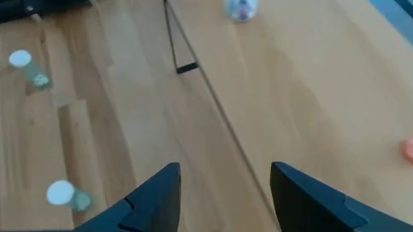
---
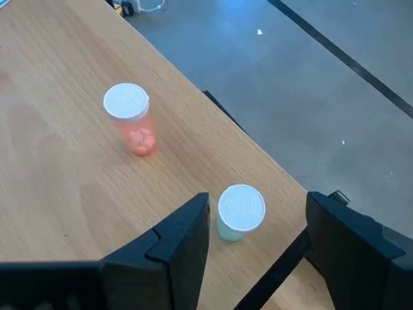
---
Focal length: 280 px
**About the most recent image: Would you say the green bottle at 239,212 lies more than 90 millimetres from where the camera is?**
yes

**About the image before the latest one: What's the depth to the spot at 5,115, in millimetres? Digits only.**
412

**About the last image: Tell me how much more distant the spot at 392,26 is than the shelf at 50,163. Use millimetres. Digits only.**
1538

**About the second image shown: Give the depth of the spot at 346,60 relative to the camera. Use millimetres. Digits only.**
1619

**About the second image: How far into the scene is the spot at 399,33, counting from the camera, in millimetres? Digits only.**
1740

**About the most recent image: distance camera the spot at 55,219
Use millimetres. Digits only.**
208

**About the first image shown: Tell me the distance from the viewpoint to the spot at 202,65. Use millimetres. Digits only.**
263

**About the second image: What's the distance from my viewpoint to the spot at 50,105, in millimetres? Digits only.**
248

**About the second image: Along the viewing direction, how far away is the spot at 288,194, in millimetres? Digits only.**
219

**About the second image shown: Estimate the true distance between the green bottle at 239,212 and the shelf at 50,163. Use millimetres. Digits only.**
157

